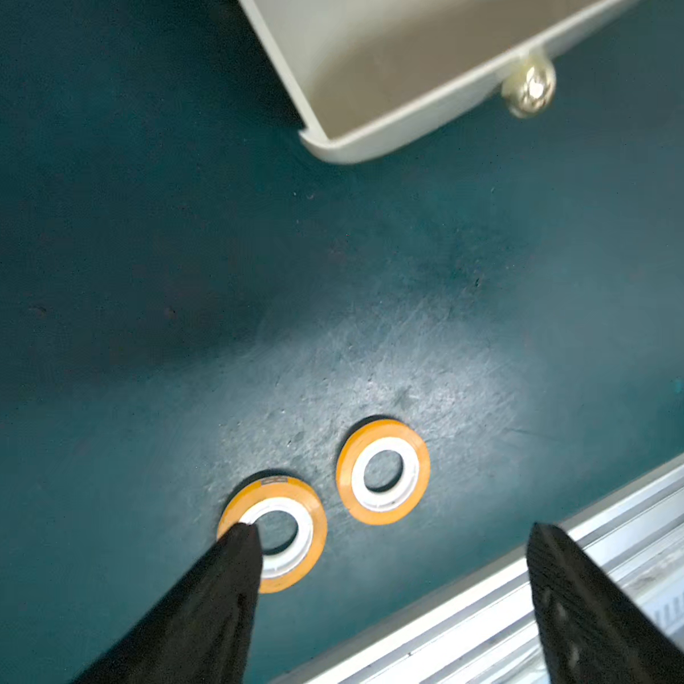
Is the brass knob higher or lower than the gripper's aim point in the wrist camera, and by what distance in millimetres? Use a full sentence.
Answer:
On the wrist cam picture, the brass knob is away from where the fingers aim, vertically, by 101 mm up.
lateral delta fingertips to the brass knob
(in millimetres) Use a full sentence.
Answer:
The lateral shift required before the jaws line up with the brass knob is 54 mm to the right.
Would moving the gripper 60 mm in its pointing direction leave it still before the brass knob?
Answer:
Yep
